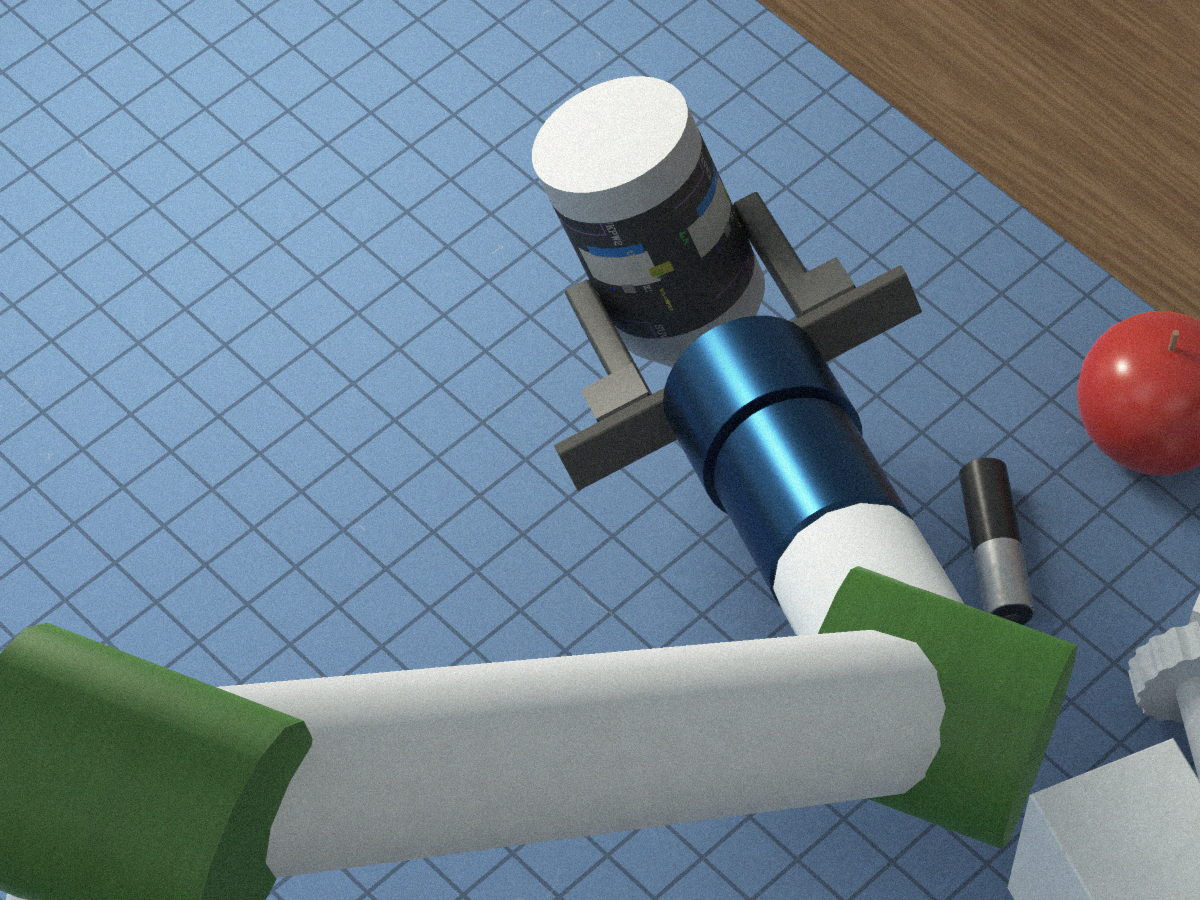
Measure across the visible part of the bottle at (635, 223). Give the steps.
Actual size ≈ 5.6 cm
Opposite edges: (577, 253), (721, 181)
Apparent size = √((721 − 577)² + (253 − 181)²) = 161 px
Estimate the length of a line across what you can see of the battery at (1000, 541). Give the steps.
Actual size ≈ 1.8 cm
Opposite edges: (972, 547), (1020, 537)
Apparent size = √((1020 − 972)² + (547 − 537)²) = 49 px
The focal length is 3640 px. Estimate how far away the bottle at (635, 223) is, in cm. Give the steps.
Depth = focal length × actual size ÷ apparent size = 3640 × 5.6 ÷ 161 = 126.6 cm
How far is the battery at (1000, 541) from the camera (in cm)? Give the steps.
Depth = focal length × actual size ÷ apparent size = 3640 × 1.8 ÷ 49 = 133.7 cm
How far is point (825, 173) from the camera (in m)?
1.46
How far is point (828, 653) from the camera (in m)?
1.07
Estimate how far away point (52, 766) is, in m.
0.88
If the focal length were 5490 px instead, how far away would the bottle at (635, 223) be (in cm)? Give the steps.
Depth = focal length × actual size ÷ apparent size = 5490 × 5.6 ÷ 161 = 191.0 cm
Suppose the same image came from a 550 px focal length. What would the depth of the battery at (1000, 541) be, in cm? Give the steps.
Depth = focal length × actual size ÷ apparent size = 550 × 1.8 ÷ 49 = 20.2 cm
